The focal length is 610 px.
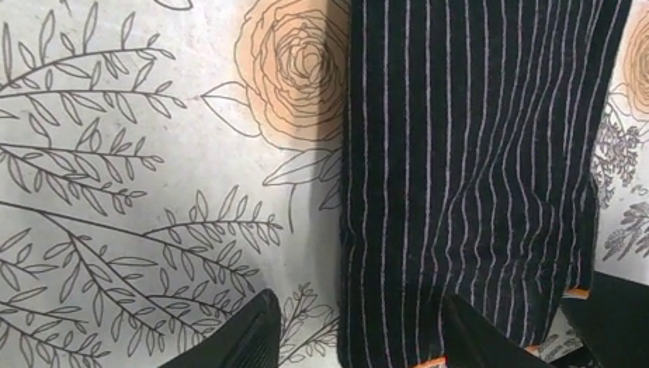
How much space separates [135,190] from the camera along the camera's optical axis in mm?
131

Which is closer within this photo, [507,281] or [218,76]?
[218,76]

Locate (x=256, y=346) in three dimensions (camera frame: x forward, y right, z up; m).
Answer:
(0.113, -0.013, -0.031)

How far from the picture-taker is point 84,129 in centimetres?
12.5

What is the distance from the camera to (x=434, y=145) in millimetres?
160

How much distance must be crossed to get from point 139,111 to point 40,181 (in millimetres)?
24

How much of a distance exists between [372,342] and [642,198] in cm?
14.0

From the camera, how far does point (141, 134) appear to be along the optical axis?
130 mm

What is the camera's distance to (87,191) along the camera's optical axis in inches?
4.98

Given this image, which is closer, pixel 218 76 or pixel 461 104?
pixel 218 76

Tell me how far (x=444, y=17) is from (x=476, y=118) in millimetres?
29

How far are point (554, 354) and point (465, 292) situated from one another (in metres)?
0.07

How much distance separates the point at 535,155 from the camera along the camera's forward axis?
0.18 m

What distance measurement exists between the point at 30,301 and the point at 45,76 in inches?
1.75

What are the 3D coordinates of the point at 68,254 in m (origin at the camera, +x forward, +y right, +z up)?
(0.126, -0.052, -0.015)

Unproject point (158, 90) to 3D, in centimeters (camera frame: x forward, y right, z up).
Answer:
(13.1, -3.4, 1.9)

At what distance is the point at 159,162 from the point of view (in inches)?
5.24

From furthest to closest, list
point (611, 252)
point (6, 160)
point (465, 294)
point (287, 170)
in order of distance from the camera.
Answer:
point (611, 252) → point (465, 294) → point (287, 170) → point (6, 160)

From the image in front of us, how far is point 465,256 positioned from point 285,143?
0.06m

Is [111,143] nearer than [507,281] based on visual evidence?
Yes

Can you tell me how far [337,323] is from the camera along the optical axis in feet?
0.53

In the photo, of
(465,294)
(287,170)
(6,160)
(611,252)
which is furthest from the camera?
(611,252)

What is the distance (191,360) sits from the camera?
0.326 ft
